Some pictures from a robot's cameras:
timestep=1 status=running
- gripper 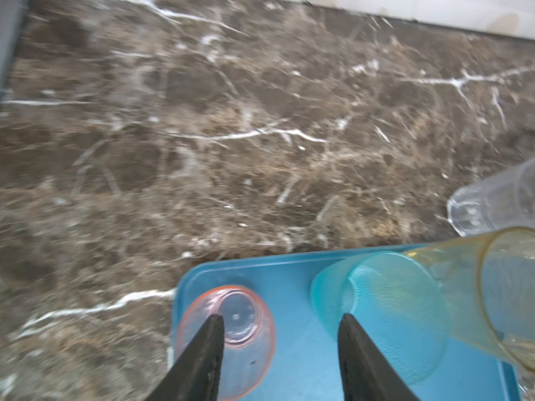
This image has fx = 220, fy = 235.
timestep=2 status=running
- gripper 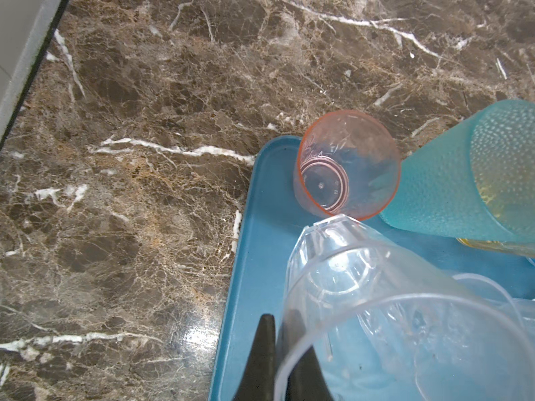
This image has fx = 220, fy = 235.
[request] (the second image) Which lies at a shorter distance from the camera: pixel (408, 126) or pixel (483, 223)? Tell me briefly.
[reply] Should be pixel (483, 223).
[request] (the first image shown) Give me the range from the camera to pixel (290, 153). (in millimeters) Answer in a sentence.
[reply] Its depth is about 295mm.
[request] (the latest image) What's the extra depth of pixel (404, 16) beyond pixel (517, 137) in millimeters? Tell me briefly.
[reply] Estimated 123mm.
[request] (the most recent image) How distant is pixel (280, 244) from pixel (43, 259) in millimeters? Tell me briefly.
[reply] Just about 215mm.
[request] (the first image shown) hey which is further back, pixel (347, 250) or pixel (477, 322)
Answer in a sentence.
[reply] Pixel (347, 250) is farther.
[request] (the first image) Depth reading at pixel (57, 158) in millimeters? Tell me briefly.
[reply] About 274mm.
